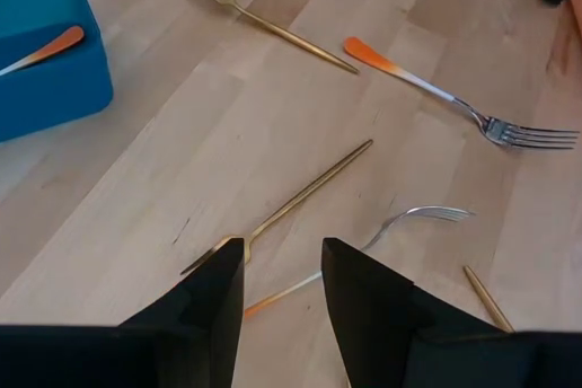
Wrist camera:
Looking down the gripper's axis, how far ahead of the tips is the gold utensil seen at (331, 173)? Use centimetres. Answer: Looks like 17.5 centimetres.
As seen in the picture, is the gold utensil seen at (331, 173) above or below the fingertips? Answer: The gold utensil seen at (331, 173) appears above the fingertips in the picture.
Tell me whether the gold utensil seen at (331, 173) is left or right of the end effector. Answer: From what I can see, right.
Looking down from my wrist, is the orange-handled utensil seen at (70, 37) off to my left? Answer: yes
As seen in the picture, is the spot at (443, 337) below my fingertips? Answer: Yes.
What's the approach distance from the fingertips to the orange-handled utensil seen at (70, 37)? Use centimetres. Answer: The orange-handled utensil seen at (70, 37): 24.7 centimetres.
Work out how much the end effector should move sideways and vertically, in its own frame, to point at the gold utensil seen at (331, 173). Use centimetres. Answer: Move 5.4 centimetres right and 3.0 centimetres down.
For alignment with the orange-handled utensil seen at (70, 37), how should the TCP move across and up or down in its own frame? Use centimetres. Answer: Go 16.7 centimetres left and 7.1 centimetres up.
